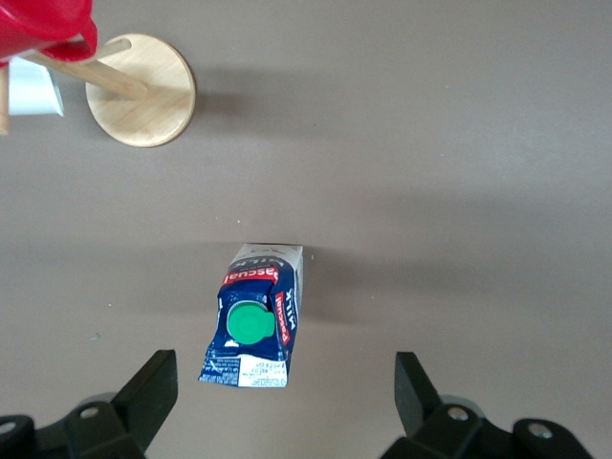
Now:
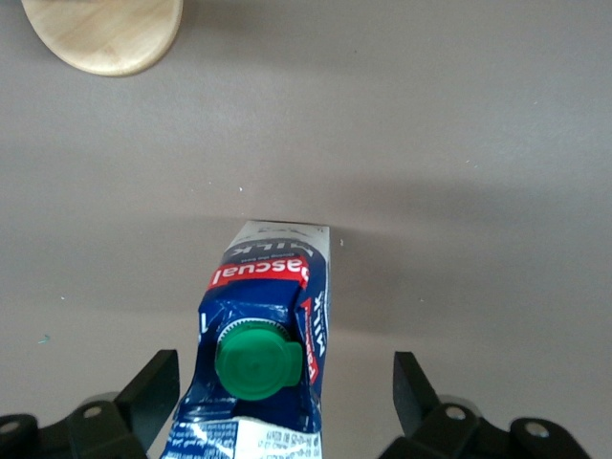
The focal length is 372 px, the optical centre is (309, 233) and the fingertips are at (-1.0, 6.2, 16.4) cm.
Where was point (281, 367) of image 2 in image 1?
[262, 325]
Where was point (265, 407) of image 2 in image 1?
[255, 348]
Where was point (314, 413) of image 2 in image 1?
[282, 352]
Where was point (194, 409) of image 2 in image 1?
[216, 351]
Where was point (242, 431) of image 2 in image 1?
[242, 363]
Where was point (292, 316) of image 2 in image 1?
[268, 299]
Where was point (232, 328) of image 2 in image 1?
[236, 306]
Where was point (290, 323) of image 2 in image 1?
[267, 303]
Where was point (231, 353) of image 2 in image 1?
[235, 318]
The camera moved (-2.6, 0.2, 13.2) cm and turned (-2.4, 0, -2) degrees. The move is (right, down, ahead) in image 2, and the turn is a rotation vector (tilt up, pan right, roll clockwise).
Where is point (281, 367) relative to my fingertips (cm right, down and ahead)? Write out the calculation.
In image 1: (262, 325)
Lens distortion: small
With the camera's turn undone = (262, 325) rotated by (2.4, 0, 2) degrees = (260, 307)
Parallax in y = 307 - 367 = -60 px
Pixels from centre = 307 - 233 = 74 px
Depth = (focal length * move down - pixels from centre * move ahead) / parallax = (372 * 0.2 - 74 * 13.2) / (-60) = (74.4 - 976.8) / (-60) = -902.4 / (-60) = 15.0 cm
Right of the camera = (x - centre x) * depth / focal length = (281 - 309) * 15.0 / 372 = -1.1 cm
Down from the camera = (y - centre y) * depth / focal length = (367 - 233) * 15.0 / 372 = 5.4 cm
Offset = (right, down, depth) - fingertips = (-1.1, 5.4, 15.0) - (-1.0, 6.2, 16.4) = (-0.1, -0.8, -1.4) cm
Would the fingertips close on that exact spot? yes
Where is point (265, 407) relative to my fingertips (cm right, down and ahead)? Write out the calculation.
In image 1: (255, 348)
Lens distortion: small
With the camera's turn undone = (255, 348) rotated by (2.4, 0, 2) degrees = (252, 329)
Parallax in y = 329 - 407 = -78 px
Pixels from centre = 329 - 233 = 96 px
Depth = (focal length * move down - pixels from centre * move ahead) / parallax = (372 * 0.2 - 96 * 13.2) / (-78) = (74.4 - 1267.2) / (-78) = -1192.8 / (-78) = 15.3 cm
Right of the camera = (x - centre x) * depth / focal length = (265 - 309) * 15.3 / 372 = -1.8 cm
Down from the camera = (y - centre y) * depth / focal length = (407 - 233) * 15.3 / 372 = 7.2 cm
Offset = (right, down, depth) - fingertips = (-1.8, 7.2, 15.3) - (-1.0, 6.2, 16.4) = (-0.8, 1.0, -1.1) cm
Would the fingertips close on that exact spot? yes
